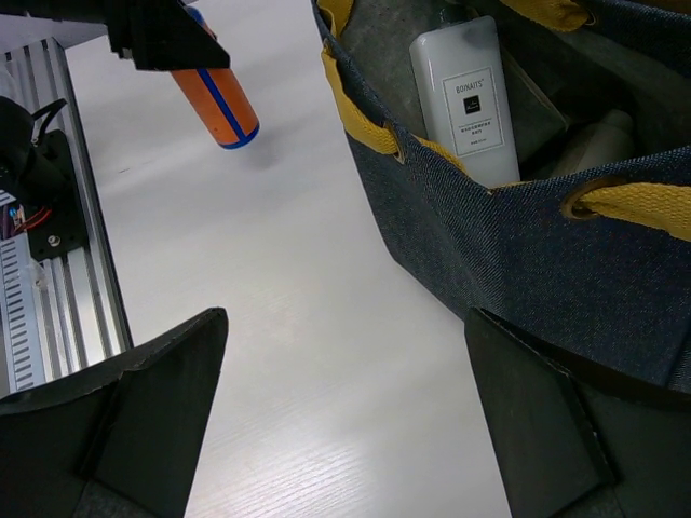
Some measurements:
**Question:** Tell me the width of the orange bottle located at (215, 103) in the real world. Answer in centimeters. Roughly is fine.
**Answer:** approximately 5 cm

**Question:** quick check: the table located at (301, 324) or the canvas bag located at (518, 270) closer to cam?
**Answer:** the canvas bag

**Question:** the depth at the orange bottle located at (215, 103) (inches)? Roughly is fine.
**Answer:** approximately 17 in

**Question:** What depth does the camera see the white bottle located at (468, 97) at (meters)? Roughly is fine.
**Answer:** approximately 0.39 m

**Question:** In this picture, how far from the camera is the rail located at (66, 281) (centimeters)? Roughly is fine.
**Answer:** approximately 52 cm

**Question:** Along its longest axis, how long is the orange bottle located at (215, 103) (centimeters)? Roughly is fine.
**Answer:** approximately 9 cm

